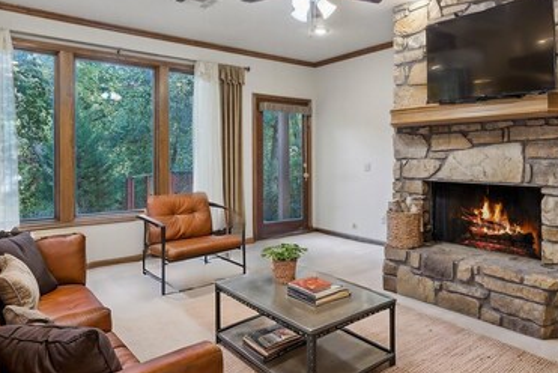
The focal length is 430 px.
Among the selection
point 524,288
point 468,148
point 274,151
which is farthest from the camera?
point 274,151

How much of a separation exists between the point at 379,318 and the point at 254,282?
1015 mm

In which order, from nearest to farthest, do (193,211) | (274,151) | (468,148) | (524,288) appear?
1. (524,288)
2. (468,148)
3. (193,211)
4. (274,151)

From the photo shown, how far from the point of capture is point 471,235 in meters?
3.75

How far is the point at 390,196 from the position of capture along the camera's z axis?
5.50 metres

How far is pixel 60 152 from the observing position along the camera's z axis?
5.01 metres

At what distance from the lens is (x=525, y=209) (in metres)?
3.35

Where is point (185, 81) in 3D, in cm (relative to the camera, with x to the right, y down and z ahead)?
(-116, -137, 569)

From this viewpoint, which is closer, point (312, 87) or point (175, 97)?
point (175, 97)

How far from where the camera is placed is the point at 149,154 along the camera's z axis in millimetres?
5529

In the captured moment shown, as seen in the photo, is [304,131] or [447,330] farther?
[304,131]

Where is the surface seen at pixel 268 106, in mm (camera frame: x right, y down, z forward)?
(-121, -1185, 6262)

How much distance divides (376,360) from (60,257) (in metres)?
2.23

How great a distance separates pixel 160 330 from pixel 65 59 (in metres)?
3.17

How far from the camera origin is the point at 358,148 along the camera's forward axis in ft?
19.5

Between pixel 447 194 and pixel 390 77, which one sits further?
pixel 390 77

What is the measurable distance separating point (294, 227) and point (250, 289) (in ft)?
13.0

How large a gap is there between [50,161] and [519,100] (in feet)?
15.4

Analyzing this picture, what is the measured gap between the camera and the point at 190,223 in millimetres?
4769

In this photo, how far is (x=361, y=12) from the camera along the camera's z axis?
4184 mm

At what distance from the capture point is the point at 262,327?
126 inches

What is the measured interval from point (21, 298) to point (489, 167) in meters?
3.11

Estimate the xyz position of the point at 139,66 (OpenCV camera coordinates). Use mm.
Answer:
(-1636, -1463, 5412)
